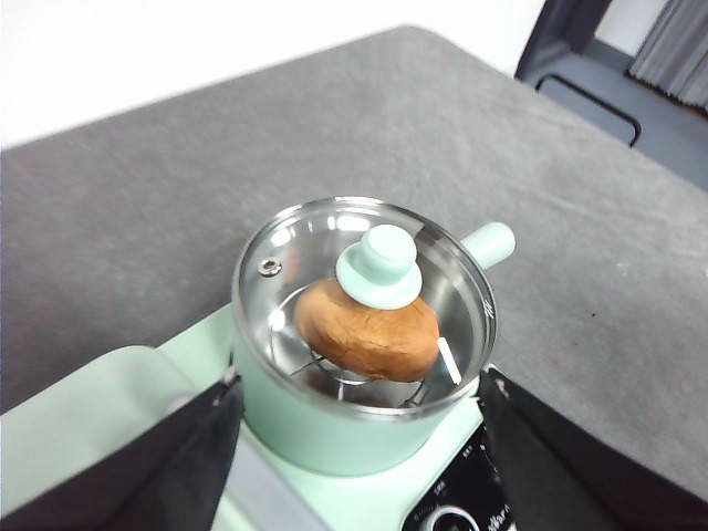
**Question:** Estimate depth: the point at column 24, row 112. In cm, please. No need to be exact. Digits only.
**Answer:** 50

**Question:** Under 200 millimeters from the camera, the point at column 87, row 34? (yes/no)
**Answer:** no

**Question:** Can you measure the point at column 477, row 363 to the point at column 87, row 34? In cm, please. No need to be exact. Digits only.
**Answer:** 49

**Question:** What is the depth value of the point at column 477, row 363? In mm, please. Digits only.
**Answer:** 283

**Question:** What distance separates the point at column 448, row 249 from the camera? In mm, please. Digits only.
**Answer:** 340

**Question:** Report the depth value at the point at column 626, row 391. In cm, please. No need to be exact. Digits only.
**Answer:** 48

